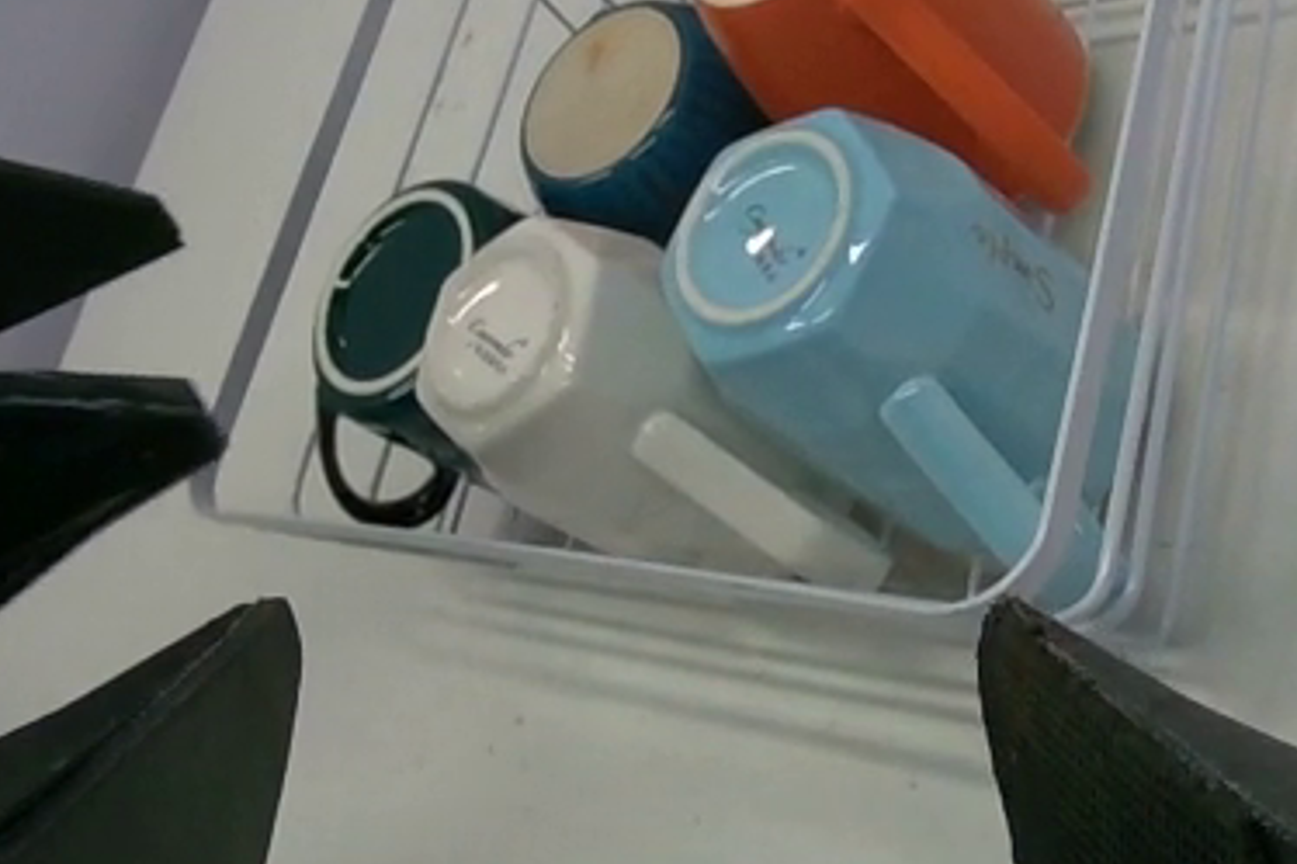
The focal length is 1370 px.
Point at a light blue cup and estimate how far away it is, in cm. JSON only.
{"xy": [861, 293], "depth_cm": 27.5}
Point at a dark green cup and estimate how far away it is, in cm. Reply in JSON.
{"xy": [376, 314], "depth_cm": 42.2}
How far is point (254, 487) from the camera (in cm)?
63.9
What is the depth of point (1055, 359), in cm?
30.1
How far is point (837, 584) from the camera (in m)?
0.334
